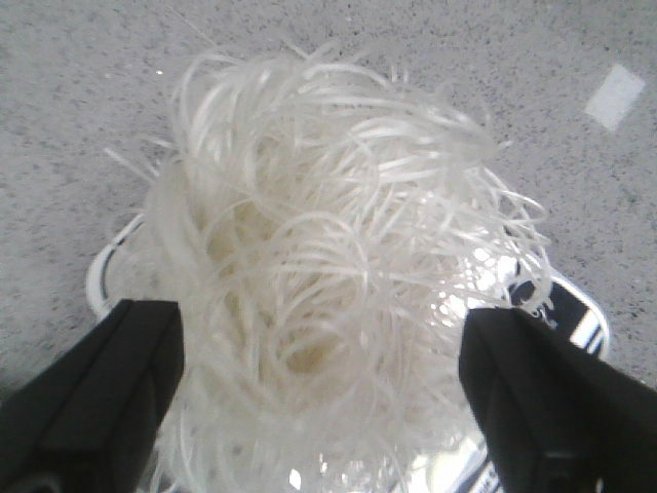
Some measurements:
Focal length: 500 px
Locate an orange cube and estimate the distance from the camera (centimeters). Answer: no orange cube in view
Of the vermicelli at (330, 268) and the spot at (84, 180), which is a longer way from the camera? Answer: spot at (84, 180)
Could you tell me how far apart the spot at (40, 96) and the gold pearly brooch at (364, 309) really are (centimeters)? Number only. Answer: no gold pearly brooch visible
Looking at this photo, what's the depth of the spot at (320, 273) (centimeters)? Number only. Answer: 15.9
